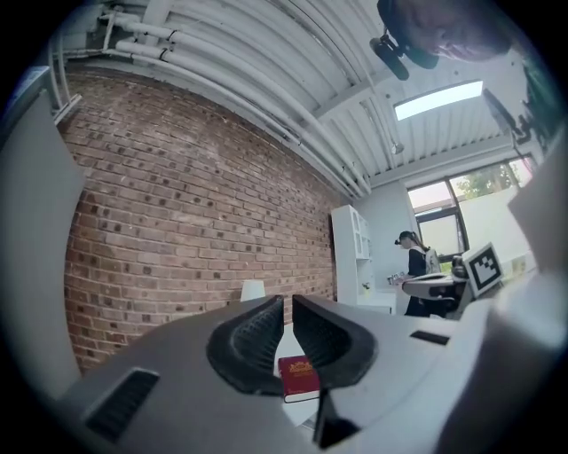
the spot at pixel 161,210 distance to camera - 21 inches
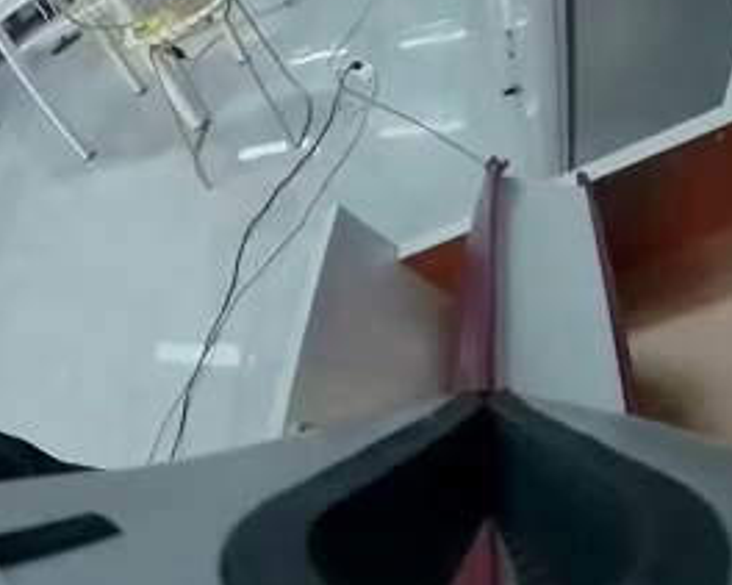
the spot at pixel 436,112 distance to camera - 45 inches
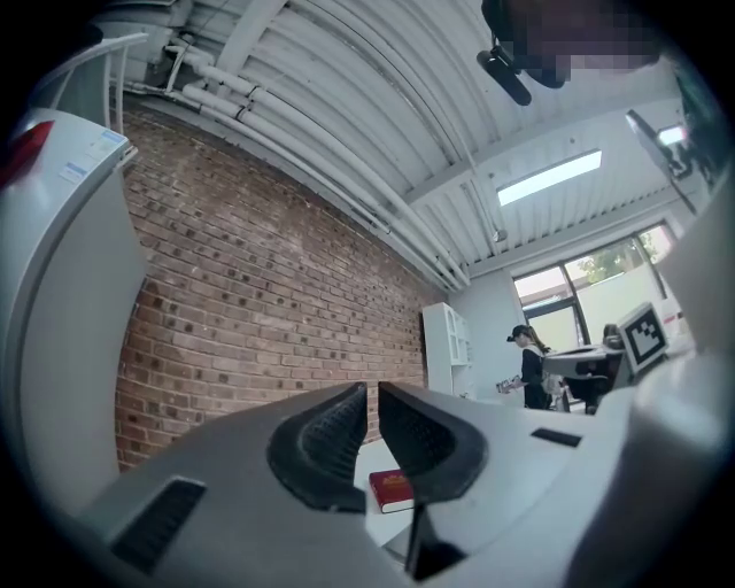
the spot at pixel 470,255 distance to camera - 102 inches
